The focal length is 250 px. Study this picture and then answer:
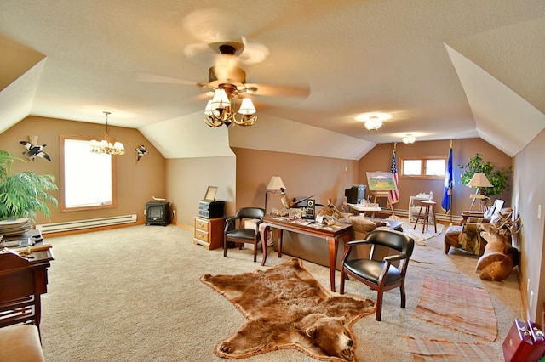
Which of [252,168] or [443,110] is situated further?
[252,168]

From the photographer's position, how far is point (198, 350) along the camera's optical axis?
205 centimetres

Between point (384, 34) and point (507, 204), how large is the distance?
7.08m

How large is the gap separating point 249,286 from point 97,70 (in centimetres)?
296

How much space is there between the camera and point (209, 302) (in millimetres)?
2779

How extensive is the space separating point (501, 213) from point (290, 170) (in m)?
4.07

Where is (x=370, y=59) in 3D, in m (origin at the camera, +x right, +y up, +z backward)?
(0.86, 1.07, -2.18)

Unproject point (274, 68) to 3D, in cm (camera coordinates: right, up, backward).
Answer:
(2, 110, -242)

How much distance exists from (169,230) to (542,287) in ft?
20.1

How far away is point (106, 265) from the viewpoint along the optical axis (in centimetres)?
383

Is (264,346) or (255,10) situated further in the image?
(264,346)

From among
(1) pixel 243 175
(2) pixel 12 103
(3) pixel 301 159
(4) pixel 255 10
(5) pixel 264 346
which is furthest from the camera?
(3) pixel 301 159

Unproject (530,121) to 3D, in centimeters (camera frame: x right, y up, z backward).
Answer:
(265, 61, -256)

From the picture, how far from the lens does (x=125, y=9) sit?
5.04 ft

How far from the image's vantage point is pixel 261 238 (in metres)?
4.09

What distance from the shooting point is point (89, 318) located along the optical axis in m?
2.48

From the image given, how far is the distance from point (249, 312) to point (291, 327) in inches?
18.8

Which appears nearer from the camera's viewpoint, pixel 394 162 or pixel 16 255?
pixel 16 255

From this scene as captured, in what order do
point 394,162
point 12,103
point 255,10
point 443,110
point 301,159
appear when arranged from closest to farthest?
point 255,10 < point 12,103 < point 443,110 < point 301,159 < point 394,162

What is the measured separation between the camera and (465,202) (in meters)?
7.01

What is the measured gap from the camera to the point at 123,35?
1.86 meters

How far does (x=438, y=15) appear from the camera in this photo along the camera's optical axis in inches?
59.9

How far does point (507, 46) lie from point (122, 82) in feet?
11.6
